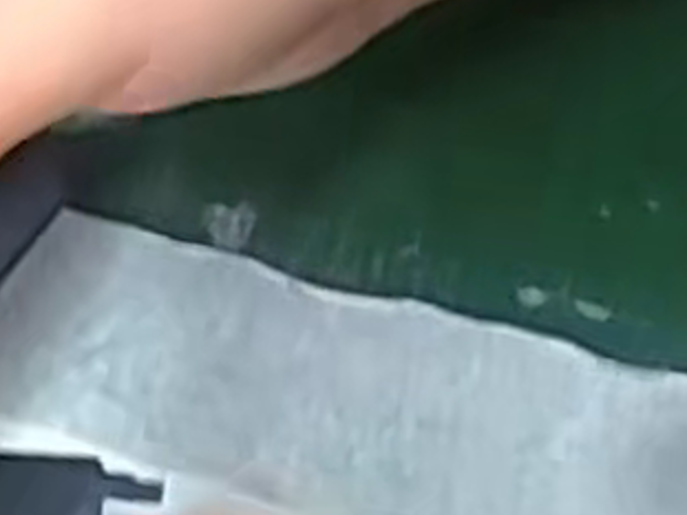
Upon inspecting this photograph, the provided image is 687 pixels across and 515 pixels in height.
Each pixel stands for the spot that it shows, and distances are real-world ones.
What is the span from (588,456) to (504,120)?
66 millimetres

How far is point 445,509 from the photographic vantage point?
300mm

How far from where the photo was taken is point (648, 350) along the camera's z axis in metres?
0.314

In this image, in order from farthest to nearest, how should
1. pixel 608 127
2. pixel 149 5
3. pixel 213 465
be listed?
pixel 608 127 > pixel 213 465 > pixel 149 5

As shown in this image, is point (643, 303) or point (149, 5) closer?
point (149, 5)

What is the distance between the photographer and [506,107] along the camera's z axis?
1.093ft

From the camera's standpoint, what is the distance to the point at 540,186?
32.7 cm

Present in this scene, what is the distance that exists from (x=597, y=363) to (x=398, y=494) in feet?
0.139

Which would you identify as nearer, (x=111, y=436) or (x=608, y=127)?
(x=111, y=436)

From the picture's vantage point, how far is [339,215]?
0.321 metres

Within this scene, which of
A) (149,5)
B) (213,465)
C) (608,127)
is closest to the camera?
(149,5)

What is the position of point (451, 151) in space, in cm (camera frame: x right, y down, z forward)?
(2.0, -2.0, 32.9)

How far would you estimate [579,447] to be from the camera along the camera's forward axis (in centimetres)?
30.7

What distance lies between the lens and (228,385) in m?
0.309

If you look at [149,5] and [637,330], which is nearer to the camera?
[149,5]

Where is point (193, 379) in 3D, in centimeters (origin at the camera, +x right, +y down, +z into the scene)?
(-2.6, 2.1, 30.8)

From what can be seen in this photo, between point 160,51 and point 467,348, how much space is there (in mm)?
98

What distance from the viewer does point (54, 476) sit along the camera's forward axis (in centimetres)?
29.9

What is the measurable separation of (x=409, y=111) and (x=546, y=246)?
3.6 centimetres

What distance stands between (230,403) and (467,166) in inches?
2.48

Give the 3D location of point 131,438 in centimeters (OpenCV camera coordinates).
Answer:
(-3.6, 3.1, 30.3)

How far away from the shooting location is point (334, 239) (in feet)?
1.048

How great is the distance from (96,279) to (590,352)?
8.8 centimetres
